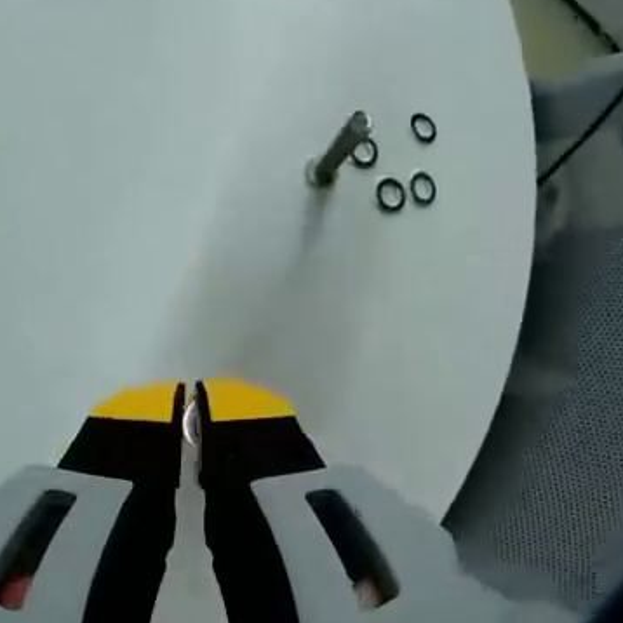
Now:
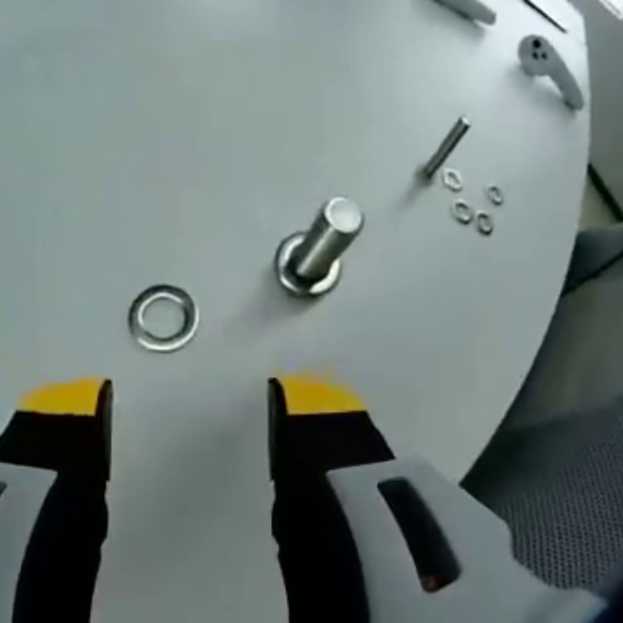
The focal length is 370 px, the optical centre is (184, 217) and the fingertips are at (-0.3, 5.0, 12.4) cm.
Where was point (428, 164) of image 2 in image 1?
[325, 166]
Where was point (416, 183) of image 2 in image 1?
[317, 192]
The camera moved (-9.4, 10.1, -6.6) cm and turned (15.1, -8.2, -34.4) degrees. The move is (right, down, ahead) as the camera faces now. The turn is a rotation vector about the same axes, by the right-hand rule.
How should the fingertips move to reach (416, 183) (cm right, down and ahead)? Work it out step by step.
Match in image 1: (317, 192)
Lens distortion: noticeable, but triangulation still works here
Without the rotation = (317, 192) rotated by (-15.1, 8.2, 34.4) degrees = (345, 393)
Disparity in y = 393 - 183 = 210 px
Pixels from centre = 393 - 217 = 176 px
Depth = (focal length * move down - pixels from centre * move ahead) / disparity = (370 * 10.1 - 176 * (-6.6)) / 210 = (3737 - (-1161.6)) / 210 = 4898.6 / 210 = 23.3 cm
Right of the camera ≈ 17.1 cm
Down from the camera ≈ -2.5 cm
Offset = (right, down, depth) - fingertips = (17.1, -2.5, 23.3) - (-0.3, 5.0, 12.4) = (17.4, -7.5, 10.9) cm
Would closing now pinch that exact spot? no
